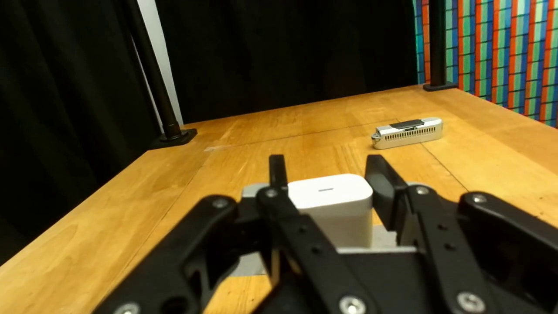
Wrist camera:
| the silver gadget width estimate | 3.0 cm |
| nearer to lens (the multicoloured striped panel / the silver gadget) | The silver gadget |
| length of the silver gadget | 9.0 cm |
